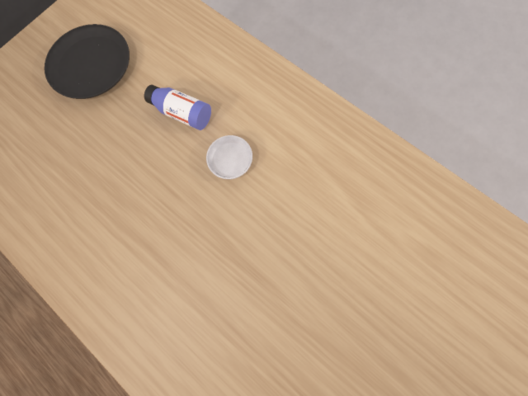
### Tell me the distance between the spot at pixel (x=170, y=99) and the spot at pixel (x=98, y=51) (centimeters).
20.4

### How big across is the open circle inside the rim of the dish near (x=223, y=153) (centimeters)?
6.7

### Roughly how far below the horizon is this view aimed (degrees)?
76

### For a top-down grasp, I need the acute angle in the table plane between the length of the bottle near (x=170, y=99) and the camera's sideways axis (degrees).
26

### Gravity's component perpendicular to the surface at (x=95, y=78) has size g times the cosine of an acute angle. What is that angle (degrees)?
0

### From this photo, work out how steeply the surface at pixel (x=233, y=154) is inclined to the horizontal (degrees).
0

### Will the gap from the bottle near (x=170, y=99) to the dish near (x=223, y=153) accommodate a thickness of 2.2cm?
Yes.

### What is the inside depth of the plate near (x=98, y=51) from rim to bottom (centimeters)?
1.2

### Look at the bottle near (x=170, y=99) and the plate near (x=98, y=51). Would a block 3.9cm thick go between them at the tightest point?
Yes.

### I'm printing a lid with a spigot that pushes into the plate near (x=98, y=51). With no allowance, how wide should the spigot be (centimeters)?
14.6

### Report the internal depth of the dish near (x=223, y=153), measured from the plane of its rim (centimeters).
1.3

